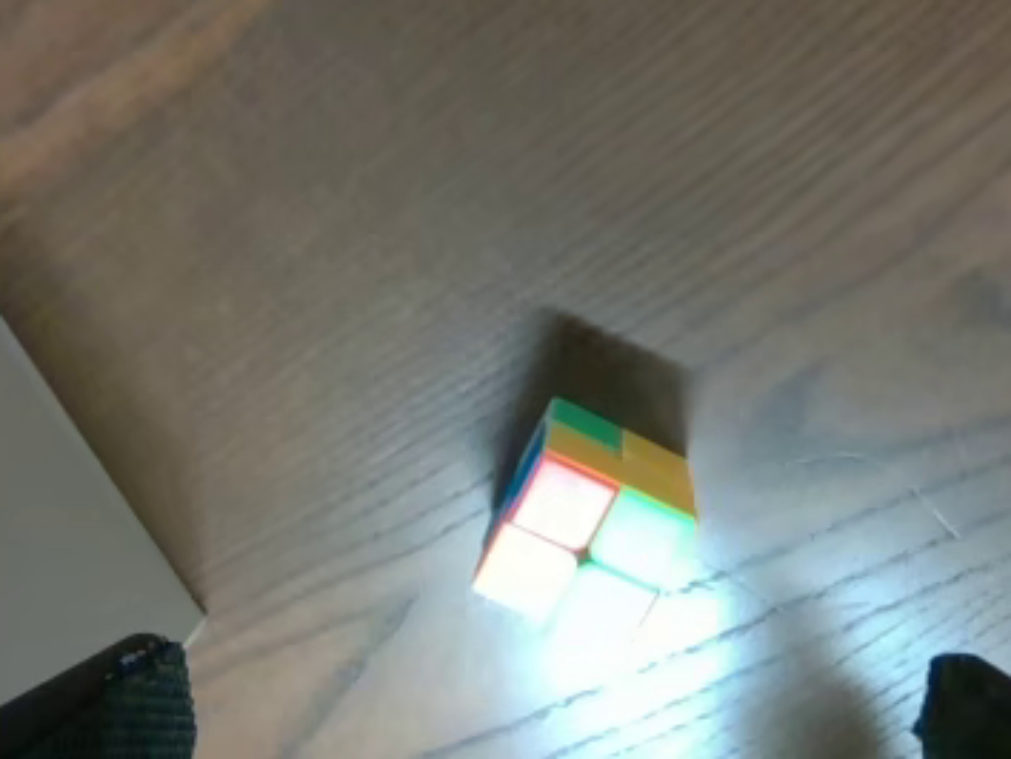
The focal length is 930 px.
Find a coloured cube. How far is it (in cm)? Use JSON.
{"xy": [598, 506], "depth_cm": 26.2}
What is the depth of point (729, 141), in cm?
28.0
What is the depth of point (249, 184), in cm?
29.4
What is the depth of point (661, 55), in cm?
27.5
